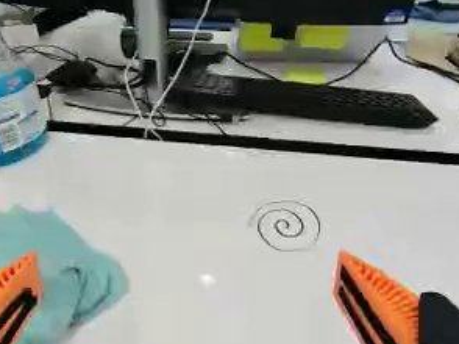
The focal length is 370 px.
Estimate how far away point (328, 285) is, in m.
0.357
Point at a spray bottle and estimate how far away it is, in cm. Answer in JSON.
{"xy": [8, 97], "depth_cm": 48.4}
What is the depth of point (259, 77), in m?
0.777
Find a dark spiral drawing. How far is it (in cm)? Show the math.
Position in the image: (286, 224)
Opposite edges: (255, 225), (320, 225)
Span in pixels = 320 - 255 = 65 px
True span ≈ 7.5 cm
Depth = focal length · true span / span in pixels = 370 · 7.5 / 65 = 42.7 cm
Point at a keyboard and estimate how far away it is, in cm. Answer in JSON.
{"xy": [334, 100], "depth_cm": 62.6}
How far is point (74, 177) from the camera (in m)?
0.501
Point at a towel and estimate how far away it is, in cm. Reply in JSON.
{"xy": [61, 275], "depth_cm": 30.2}
